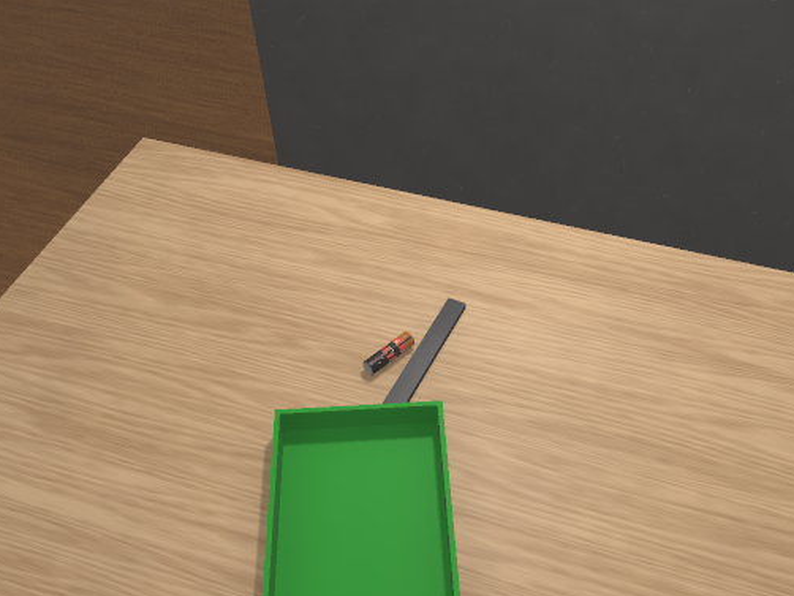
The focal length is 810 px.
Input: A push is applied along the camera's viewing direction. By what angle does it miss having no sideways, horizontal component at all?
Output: About 43°.
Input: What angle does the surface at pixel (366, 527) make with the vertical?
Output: About 90°.
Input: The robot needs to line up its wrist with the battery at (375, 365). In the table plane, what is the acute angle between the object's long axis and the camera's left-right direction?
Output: About 43°.
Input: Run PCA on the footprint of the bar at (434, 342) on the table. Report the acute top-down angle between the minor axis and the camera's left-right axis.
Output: About 29°.
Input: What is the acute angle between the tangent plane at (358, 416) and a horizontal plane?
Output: About 88°.
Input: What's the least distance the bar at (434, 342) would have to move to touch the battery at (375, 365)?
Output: About 5 millimeters.
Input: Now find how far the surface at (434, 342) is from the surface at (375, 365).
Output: About 59 millimeters.
